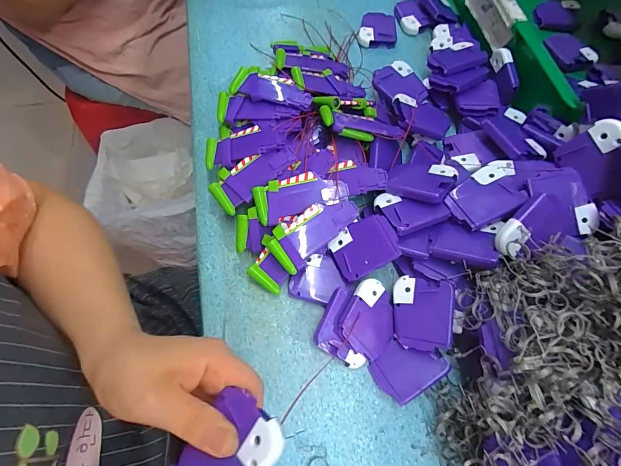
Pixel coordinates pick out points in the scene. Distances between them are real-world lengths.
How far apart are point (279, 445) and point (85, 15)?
0.78 meters

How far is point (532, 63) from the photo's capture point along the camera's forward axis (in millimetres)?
385

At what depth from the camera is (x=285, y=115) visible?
0.35 m

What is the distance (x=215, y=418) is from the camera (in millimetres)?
202

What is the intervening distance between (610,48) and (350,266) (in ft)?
1.68

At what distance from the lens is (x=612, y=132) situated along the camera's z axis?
281 mm

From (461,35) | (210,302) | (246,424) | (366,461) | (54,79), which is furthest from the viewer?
(54,79)

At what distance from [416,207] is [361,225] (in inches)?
2.20

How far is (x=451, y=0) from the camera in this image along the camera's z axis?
19.20 inches

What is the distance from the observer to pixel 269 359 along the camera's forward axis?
1.007ft

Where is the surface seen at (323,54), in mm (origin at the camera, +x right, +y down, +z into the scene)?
(17, -229, 426)

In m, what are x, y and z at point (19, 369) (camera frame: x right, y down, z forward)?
(-0.179, 0.084, 0.204)

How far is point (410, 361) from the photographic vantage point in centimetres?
29.3

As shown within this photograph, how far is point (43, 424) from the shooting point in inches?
8.14

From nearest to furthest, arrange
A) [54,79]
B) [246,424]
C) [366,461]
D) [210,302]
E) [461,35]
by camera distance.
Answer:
[246,424]
[366,461]
[210,302]
[461,35]
[54,79]

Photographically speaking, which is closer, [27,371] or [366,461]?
[27,371]

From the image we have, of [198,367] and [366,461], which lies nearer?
[198,367]

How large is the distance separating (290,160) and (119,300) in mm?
194

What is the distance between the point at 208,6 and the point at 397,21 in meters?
0.28

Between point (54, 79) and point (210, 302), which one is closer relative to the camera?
point (210, 302)

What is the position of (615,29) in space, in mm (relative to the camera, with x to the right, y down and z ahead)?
(422, -282, 459)

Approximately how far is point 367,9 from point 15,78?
1.82m

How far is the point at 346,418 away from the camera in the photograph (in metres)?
0.29
